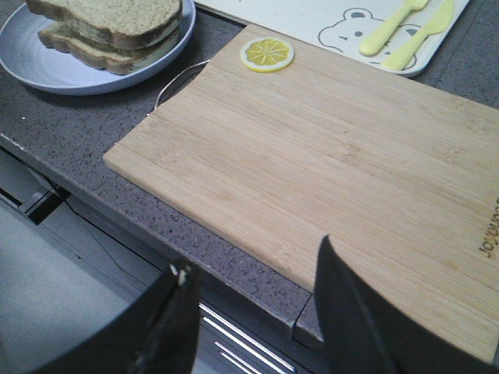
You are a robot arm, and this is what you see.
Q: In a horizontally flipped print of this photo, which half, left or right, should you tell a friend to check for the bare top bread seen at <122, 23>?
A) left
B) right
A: B
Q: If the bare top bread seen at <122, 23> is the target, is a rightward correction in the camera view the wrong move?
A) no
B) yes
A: B
